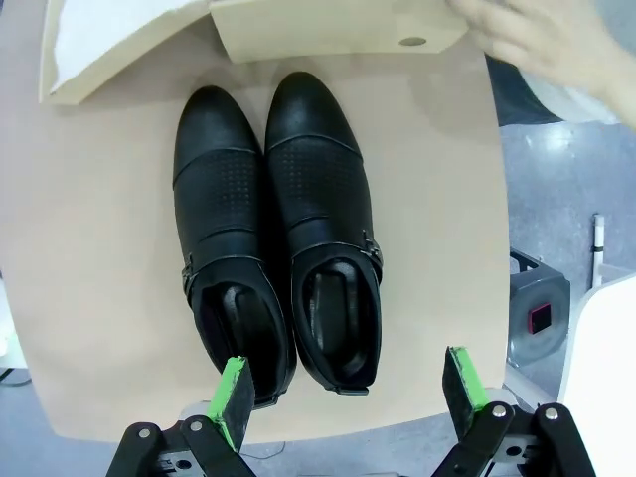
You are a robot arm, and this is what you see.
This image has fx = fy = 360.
<question>From the camera's viewpoint, is the point at <295, 256> closer in than the point at <515, 416>? Reply YES or NO.</question>
<answer>NO.</answer>
<question>Tell me how far into the scene the shoes at pixel <277, 229> sits, measured from the camera. Use mm. Use a full sentence.</question>
<answer>The distance from the camera to the shoes at pixel <277, 229> is 272 mm.</answer>
